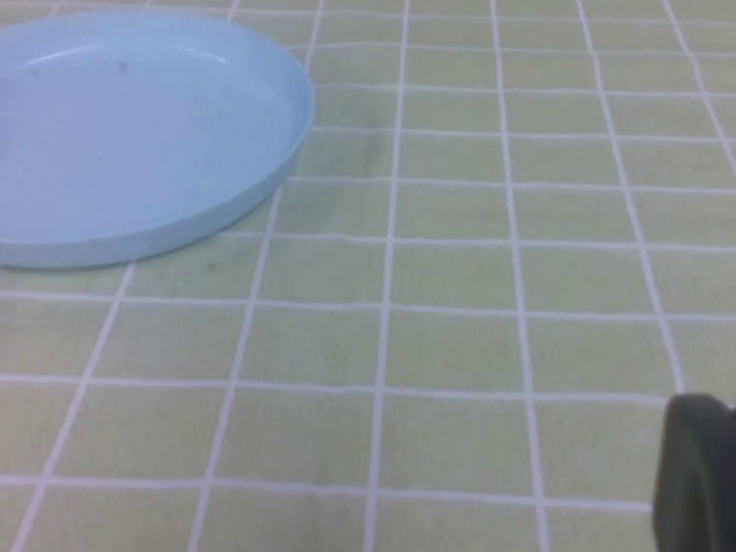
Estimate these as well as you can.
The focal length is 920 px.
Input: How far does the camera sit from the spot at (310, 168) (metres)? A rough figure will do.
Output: 0.38 m.
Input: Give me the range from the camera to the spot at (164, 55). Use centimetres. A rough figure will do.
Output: 45 cm.
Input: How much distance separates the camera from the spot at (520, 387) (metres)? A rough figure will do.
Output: 0.29 m.
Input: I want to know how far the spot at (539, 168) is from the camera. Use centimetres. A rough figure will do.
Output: 38 cm.
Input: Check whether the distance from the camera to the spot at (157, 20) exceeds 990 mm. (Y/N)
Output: N.
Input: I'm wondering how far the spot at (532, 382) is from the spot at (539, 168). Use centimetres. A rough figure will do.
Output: 12 cm.
